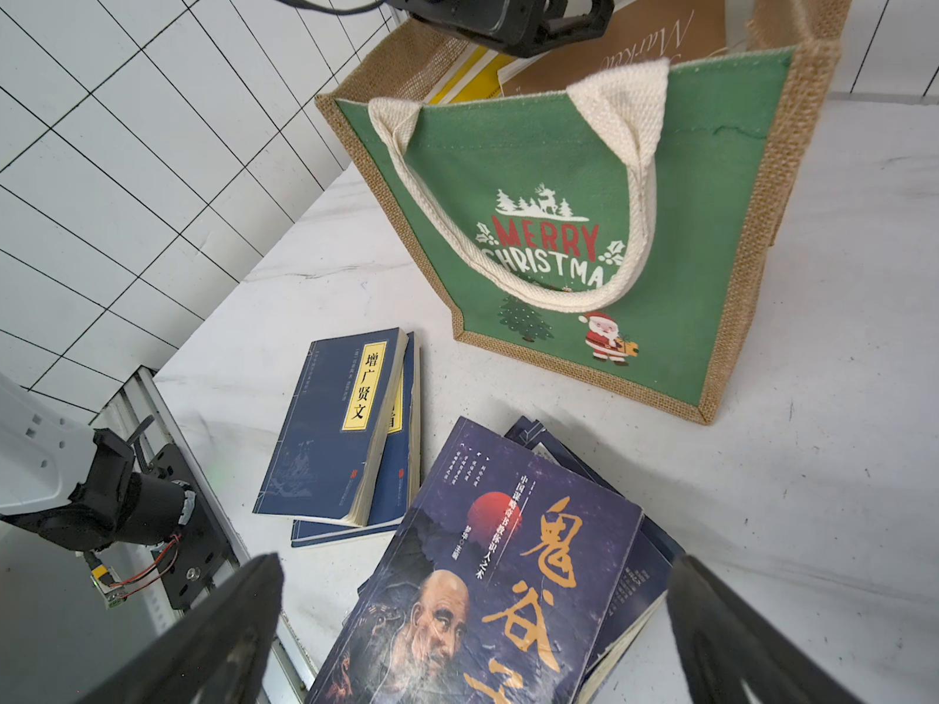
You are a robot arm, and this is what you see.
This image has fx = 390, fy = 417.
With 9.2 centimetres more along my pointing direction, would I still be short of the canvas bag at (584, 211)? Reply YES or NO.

YES

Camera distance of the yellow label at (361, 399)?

39.9 centimetres

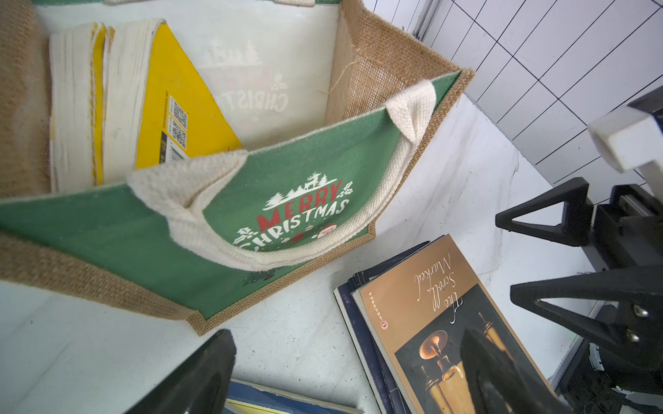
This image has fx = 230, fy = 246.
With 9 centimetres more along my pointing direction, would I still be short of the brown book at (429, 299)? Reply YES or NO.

YES

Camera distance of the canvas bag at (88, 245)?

9.4 centimetres

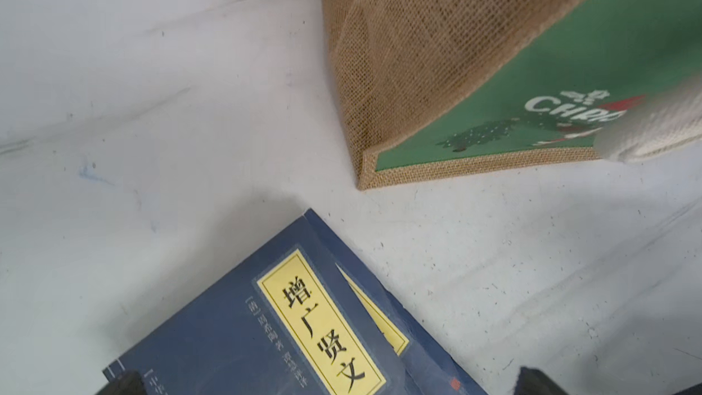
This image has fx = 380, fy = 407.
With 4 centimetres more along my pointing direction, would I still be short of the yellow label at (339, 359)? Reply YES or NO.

YES

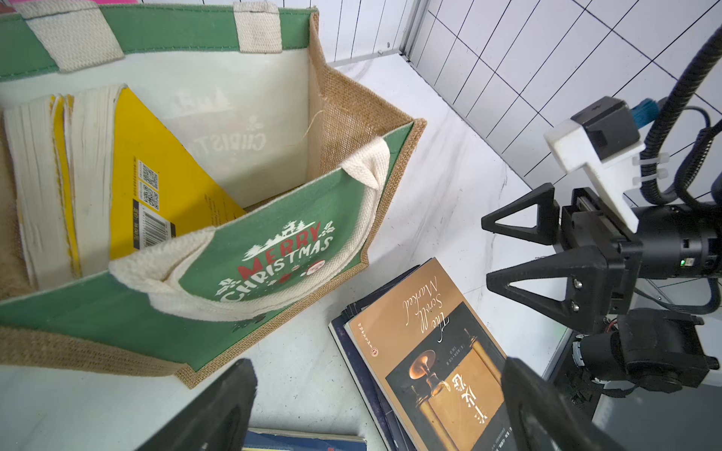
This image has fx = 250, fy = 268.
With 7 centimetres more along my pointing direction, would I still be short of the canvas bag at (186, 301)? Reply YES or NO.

NO

